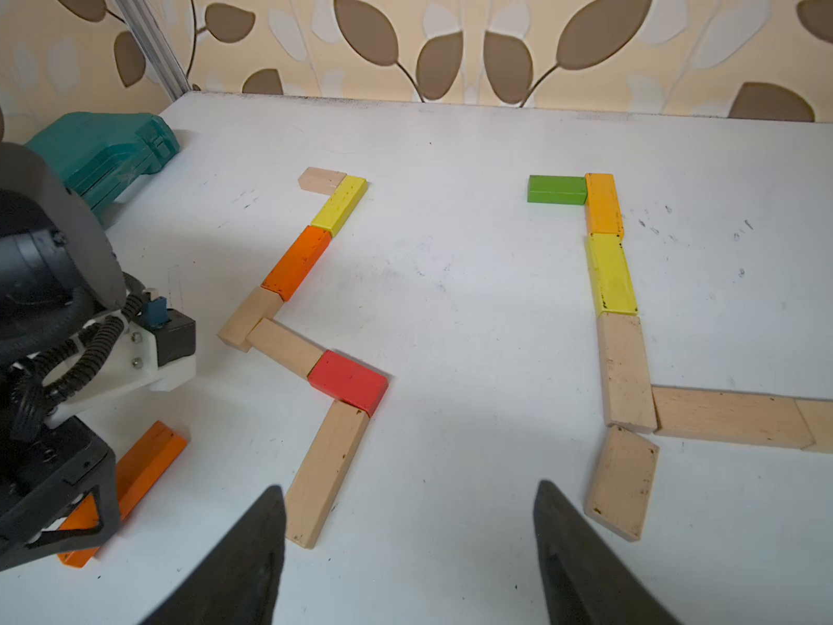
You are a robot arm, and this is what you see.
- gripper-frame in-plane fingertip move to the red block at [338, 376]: Left 0.052m and down 0.093m.
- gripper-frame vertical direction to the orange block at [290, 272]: Down.
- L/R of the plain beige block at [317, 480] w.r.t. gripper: Left.
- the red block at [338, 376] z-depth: 0.296m.
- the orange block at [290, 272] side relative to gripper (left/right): Left.
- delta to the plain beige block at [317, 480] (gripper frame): Left 0.059m, down 0.128m and forward 0.110m.
